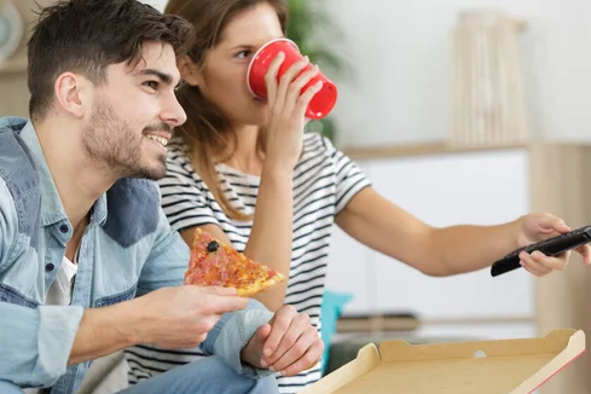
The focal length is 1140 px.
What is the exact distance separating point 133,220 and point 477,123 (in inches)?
75.3

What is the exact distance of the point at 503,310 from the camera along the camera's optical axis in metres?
3.31

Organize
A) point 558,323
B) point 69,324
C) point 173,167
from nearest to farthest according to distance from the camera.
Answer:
point 69,324 → point 173,167 → point 558,323

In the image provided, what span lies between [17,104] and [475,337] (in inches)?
88.8

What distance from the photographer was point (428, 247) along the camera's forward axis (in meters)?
2.08

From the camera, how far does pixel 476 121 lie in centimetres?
342

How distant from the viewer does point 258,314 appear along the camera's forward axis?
1641mm

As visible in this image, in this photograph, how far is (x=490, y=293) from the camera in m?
3.32

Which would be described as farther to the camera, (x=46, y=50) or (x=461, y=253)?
(x=461, y=253)

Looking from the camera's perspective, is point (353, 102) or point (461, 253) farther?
point (353, 102)

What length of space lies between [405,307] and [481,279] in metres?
0.25

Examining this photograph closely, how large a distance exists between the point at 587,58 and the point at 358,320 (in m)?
1.08

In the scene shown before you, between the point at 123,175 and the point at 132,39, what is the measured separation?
191mm

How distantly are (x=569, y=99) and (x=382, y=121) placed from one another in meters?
0.61

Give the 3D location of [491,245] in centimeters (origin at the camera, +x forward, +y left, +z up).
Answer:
(194, -33, -8)

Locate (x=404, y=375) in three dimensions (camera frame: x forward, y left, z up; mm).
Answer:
(1472, -141, -231)

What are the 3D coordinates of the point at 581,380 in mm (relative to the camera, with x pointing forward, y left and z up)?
(3326, -837, -535)

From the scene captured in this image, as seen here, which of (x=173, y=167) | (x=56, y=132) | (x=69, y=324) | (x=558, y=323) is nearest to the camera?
(x=69, y=324)

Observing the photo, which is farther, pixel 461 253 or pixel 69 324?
pixel 461 253

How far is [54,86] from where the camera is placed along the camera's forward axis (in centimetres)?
158

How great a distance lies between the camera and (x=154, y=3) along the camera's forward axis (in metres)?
4.06

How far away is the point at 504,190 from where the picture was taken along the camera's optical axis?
331 centimetres

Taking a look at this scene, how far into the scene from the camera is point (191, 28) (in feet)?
5.59
